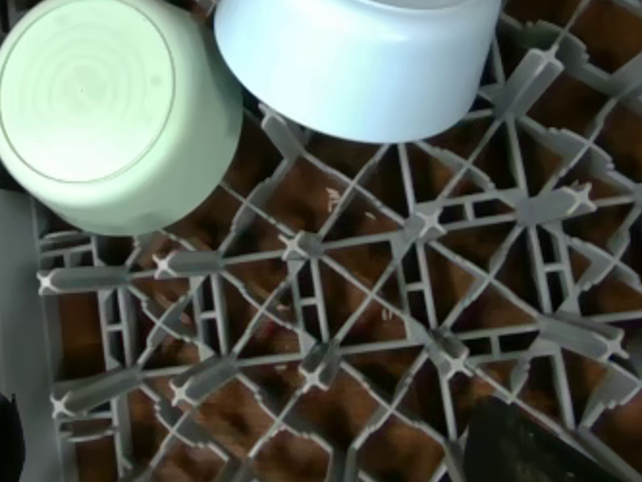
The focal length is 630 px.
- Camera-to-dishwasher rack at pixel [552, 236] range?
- ~29.3 cm
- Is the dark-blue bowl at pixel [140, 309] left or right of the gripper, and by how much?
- Not in frame
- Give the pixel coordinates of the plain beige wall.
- Not found
